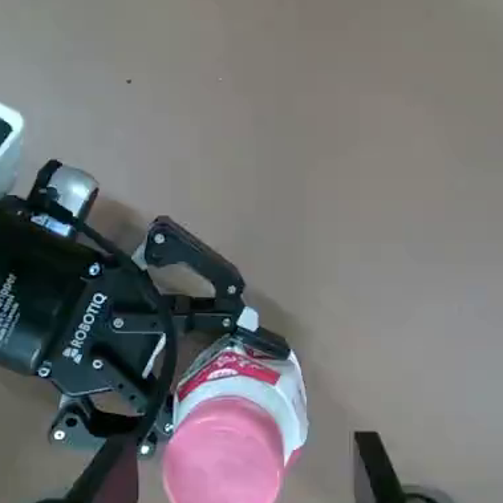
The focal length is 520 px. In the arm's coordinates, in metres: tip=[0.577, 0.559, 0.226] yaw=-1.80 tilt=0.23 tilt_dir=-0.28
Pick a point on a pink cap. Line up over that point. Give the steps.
Pink cap: pixel (223, 462)
Spot straight below the gripper: (250, 438)
Gap right in the image ≈ -0.009 m
Gap up in the image ≈ -0.007 m
Image right, in the arm's axes = (cos(yaw), sin(yaw)) = (cos(-1.80), sin(-1.80)) = (-0.227, -0.974)
Image up, in the arm's axes = (-sin(yaw), cos(yaw)) = (0.974, -0.227)
Move = gap right × image right + gap up × image up = -0.009 × (-0.227, -0.974) + (-0.007) × (0.974, -0.227) = (-0.005, 0.010) m
Target = tip + move = (0.577, 0.559) + (-0.005, 0.010) = (0.572, 0.569) m
Distance to move = √((-0.005)² + 0.010²) = 0.011 m
Lined up to begin with (within 0.02 m)? 0.011 < 0.02, so yes
